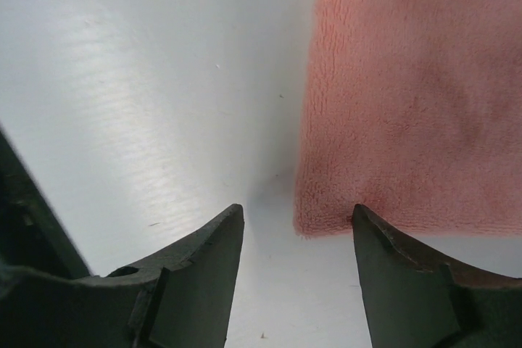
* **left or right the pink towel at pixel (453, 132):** right
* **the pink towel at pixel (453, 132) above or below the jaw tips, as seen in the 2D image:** above
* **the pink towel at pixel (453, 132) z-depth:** 155 millimeters
